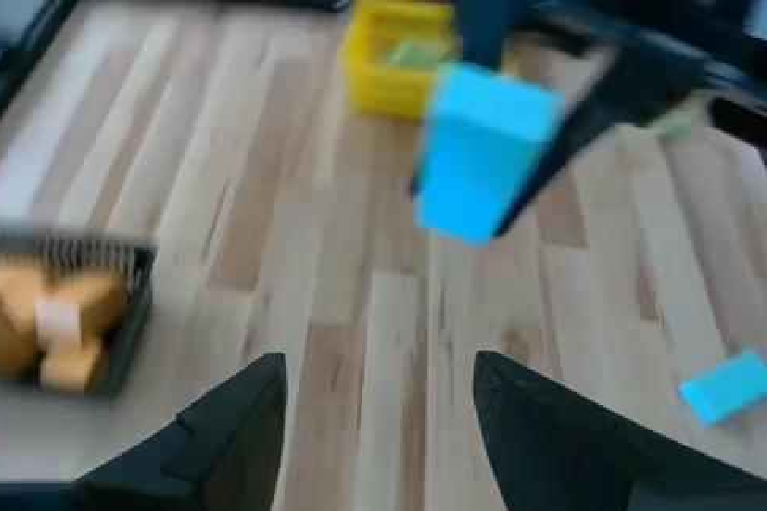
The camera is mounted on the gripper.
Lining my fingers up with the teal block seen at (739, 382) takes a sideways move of twenty-six centimetres to the right.
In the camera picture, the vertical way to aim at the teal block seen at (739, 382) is down.
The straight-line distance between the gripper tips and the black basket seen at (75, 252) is thirty-two centimetres.
